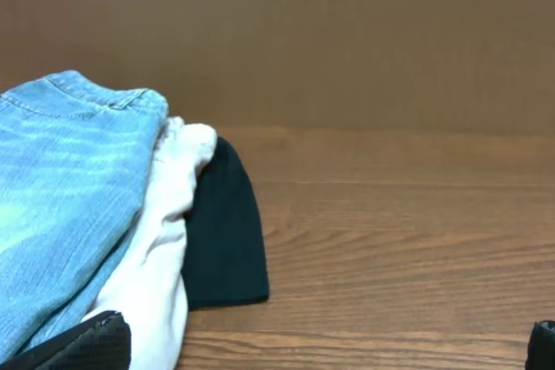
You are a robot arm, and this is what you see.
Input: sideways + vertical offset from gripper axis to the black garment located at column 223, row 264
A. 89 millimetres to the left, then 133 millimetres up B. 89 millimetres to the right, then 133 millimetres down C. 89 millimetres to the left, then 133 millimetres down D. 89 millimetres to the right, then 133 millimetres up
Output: C. 89 millimetres to the left, then 133 millimetres down
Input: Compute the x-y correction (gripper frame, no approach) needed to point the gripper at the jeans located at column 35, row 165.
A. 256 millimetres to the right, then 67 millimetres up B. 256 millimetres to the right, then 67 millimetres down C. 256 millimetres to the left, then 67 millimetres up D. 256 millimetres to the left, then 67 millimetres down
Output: D. 256 millimetres to the left, then 67 millimetres down
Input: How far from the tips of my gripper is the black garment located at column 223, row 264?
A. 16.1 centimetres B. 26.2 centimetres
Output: B. 26.2 centimetres
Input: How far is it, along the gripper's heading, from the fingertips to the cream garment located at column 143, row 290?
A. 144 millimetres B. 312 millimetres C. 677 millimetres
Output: A. 144 millimetres
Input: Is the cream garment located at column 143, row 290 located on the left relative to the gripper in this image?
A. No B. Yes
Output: B. Yes
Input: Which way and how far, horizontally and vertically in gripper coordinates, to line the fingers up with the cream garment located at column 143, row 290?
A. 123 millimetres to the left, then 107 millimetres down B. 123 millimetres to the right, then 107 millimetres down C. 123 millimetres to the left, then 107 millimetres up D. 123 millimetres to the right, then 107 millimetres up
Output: A. 123 millimetres to the left, then 107 millimetres down
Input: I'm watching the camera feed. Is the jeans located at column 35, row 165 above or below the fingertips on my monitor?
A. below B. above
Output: B. above
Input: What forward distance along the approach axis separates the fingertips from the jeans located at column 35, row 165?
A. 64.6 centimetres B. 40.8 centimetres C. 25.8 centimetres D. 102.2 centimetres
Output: C. 25.8 centimetres
